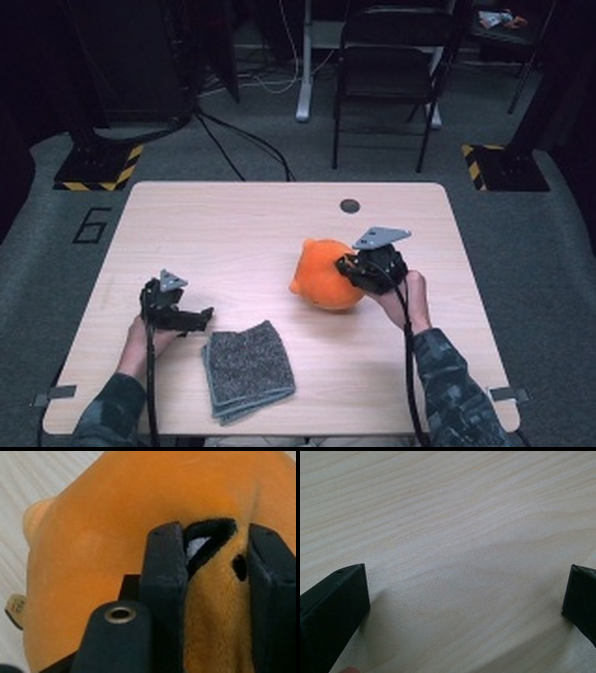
(1) The orange plush toy at [113, 529] and the spot at [39, 462]: which of them is farther from the lens?
Solution: The spot at [39, 462].
(2) how far away is the spot at [57, 636] from the camera in this shot
Solution: About 4.0 in.
(3) Camera-to-spot at [275, 672] range?
Solution: About 3.1 in.
